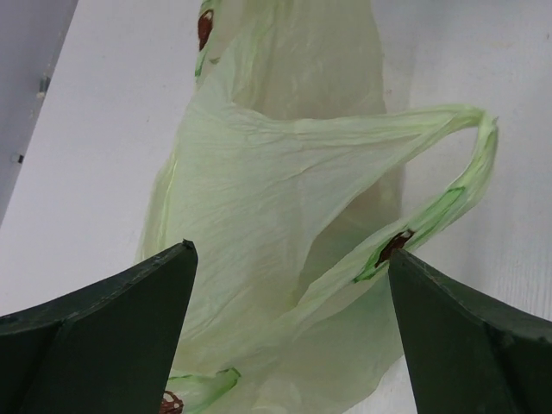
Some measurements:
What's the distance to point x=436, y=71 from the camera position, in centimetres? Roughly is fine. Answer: 36 centimetres.
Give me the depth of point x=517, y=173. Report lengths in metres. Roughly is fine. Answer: 0.31 metres.
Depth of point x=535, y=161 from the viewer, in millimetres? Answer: 310 millimetres.
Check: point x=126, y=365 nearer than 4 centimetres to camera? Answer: No.
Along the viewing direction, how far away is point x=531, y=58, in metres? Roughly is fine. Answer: 0.33 metres.
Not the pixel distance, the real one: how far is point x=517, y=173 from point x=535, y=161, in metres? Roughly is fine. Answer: 0.02 metres.
